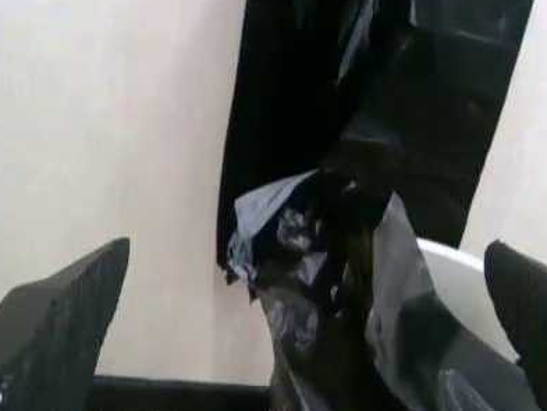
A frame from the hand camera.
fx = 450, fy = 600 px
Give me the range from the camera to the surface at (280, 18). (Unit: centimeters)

~43.8 cm

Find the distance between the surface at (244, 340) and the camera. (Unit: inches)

~24.6 in

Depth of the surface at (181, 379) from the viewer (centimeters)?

~62.8 cm

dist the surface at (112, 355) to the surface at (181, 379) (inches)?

~3.9 in

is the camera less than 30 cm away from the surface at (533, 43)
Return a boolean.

False

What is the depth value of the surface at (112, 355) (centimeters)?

~59.8 cm

